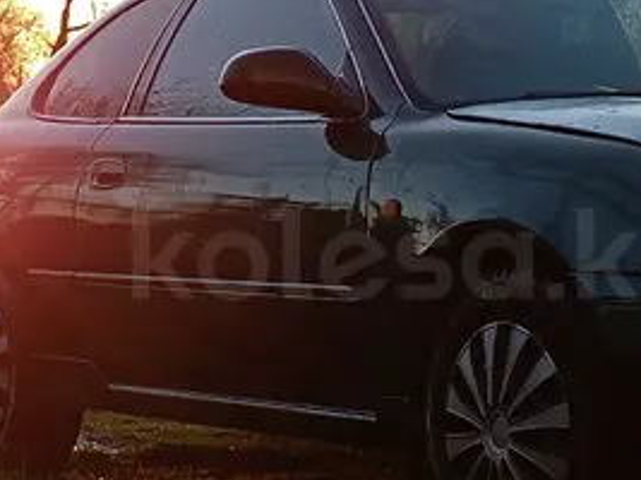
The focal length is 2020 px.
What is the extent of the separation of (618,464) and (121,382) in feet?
7.02

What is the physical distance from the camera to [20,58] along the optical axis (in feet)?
186

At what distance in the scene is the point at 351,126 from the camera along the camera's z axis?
5.16 meters

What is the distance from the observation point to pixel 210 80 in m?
5.92

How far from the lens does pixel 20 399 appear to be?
6566 millimetres

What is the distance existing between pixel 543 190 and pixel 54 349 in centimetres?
234

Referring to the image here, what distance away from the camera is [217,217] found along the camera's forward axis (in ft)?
18.2

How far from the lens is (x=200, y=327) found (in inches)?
222

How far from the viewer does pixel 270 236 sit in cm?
535

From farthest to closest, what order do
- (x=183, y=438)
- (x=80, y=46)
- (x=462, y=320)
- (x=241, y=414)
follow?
(x=183, y=438), (x=80, y=46), (x=241, y=414), (x=462, y=320)

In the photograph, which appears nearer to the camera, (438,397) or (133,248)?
(438,397)

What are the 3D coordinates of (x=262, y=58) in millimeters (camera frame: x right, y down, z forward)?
(-147, -463, 5181)

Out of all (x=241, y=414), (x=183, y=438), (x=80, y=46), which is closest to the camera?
(x=241, y=414)

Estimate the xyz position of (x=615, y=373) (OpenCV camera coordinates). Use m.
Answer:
(0.63, 0.28, 4.28)

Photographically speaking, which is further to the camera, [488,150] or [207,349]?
[207,349]

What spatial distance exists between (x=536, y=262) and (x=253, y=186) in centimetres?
116

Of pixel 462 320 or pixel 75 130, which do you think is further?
pixel 75 130

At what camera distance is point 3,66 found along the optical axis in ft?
166

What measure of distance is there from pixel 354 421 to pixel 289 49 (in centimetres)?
97

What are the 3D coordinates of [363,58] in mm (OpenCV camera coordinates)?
(114, -476, 5306)

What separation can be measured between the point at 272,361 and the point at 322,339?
0.81 ft

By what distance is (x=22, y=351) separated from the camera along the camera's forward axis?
6.50m

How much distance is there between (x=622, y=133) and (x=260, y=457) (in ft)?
10.2
